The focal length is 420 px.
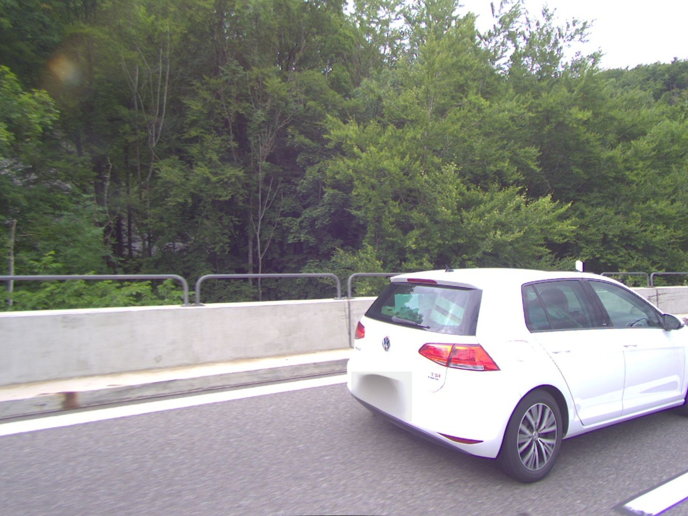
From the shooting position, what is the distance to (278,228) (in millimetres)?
18064

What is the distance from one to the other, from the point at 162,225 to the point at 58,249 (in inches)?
143

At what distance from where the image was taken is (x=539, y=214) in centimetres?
1216

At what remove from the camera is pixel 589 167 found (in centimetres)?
1954

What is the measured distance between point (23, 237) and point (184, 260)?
512 cm

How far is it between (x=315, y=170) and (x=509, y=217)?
279 inches

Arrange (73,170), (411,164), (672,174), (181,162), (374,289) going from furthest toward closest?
(672,174) → (181,162) → (73,170) → (411,164) → (374,289)

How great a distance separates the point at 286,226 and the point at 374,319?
16110 millimetres

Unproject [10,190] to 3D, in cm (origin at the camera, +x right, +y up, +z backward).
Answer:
(-1104, 215, -1401)

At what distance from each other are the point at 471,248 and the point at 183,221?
1193 centimetres

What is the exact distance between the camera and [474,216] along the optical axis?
1161 cm

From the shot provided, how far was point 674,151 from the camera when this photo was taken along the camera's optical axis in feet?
77.6

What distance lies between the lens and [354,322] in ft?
7.78

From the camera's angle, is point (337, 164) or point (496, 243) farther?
point (337, 164)

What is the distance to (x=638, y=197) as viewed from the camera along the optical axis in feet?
61.5

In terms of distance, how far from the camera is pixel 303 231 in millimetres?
16013

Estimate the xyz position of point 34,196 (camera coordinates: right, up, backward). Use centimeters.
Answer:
(-1105, 210, -1507)

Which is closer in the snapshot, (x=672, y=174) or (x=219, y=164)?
(x=219, y=164)

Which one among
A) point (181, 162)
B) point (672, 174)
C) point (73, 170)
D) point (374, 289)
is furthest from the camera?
point (672, 174)

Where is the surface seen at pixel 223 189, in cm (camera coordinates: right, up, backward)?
(-451, 245, -1585)

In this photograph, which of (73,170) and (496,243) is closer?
(496,243)

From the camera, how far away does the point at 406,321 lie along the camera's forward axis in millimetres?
2436

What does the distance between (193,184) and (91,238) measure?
3772 mm
